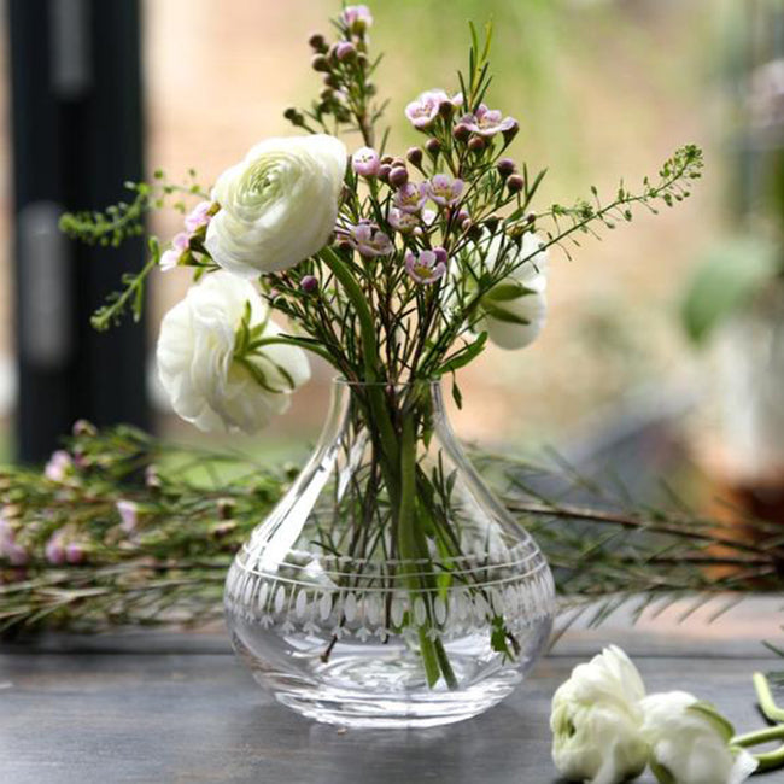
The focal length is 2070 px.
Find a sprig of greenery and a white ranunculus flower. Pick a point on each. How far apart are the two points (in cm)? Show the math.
Sprig of greenery: at (129, 211), depth ≈ 84.7 cm
White ranunculus flower: at (216, 362), depth ≈ 83.1 cm
Difference in the image plane ≈ 7.2 cm
Depth difference = 84.7 − 83.1 = 1.6 cm
Total distance = √(difference in the image plane² + depth difference²) = √(7.2² + 1.6²) = 7.4 cm
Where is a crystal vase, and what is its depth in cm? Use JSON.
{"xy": [388, 574], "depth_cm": 80.5}
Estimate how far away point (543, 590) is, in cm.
83.9
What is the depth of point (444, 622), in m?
0.81
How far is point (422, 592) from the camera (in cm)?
80.5
